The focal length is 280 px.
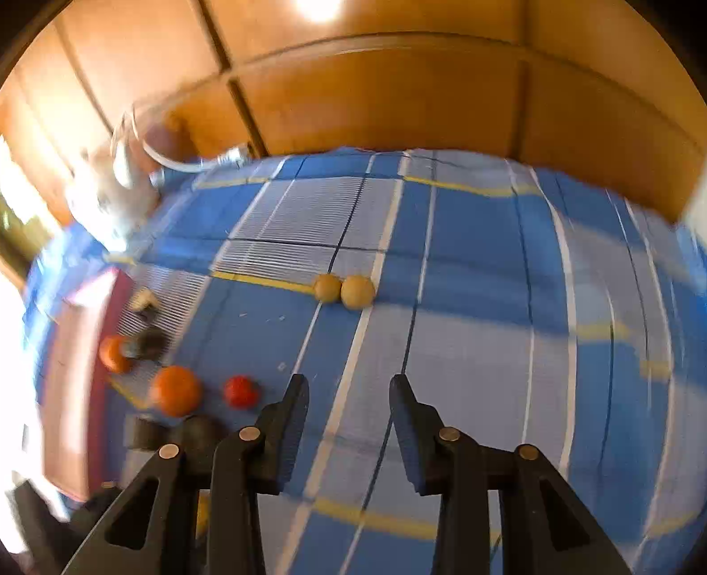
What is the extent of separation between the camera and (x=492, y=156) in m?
0.298

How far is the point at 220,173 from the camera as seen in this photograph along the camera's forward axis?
1.297ft

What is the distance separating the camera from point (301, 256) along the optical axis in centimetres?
25.4

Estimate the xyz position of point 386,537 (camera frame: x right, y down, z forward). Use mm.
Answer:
(22, 154, 116)

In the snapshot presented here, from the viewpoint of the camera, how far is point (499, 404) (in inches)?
6.12

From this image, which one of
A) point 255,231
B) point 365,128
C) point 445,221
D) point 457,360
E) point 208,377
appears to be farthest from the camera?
point 365,128

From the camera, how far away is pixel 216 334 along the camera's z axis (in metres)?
0.223

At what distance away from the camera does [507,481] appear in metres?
0.057

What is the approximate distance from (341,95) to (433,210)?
0.206m

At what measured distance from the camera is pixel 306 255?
0.833 ft

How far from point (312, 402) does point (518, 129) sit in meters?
0.389

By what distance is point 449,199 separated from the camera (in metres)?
0.265

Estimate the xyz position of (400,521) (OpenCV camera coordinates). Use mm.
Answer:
(30, 143, 122)

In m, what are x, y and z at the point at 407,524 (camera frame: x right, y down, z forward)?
(0.035, 0.145, 0.120)

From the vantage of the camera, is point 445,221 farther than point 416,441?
Yes

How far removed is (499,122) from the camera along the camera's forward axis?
0.270 metres

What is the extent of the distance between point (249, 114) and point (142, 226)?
0.261m

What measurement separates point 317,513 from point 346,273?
0.188 m

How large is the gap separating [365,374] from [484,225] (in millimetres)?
178

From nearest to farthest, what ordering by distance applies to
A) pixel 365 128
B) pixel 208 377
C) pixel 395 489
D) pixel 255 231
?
1. pixel 395 489
2. pixel 208 377
3. pixel 255 231
4. pixel 365 128

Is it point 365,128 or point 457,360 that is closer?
point 457,360

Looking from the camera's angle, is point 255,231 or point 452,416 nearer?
point 452,416

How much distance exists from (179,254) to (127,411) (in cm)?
19.9
